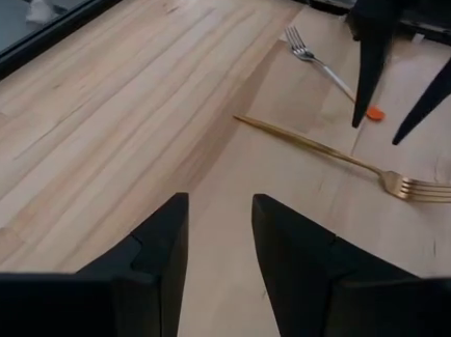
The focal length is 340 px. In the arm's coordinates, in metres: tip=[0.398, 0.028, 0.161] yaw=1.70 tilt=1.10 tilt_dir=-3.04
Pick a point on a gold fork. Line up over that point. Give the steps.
Gold fork: at (413, 190)
Spot straight below the gripper: below the picture
Gap right in the picture ≈ 0.203 m
Gap up in the picture ≈ 0.127 m
Picture right, in the arm's axes = (cos(yaw), sin(yaw)) = (cos(1.70), sin(1.70)) = (-0.129, 0.992)
Picture up, in the arm's axes = (-sin(yaw), cos(yaw)) = (-0.992, -0.129)
Move = gap right · picture right + gap up · picture up = 0.203 · (-0.129, 0.992) + 0.127 · (-0.992, -0.129) = (-0.152, 0.185) m
Goal = tip + move = (0.398, 0.028) + (-0.152, 0.185) = (0.246, 0.213) m
Distance to move = √((-0.152)² + 0.185²) = 0.239 m
Lined up before the move (within 0.02 m)? 0.239 ≥ 0.02, so no
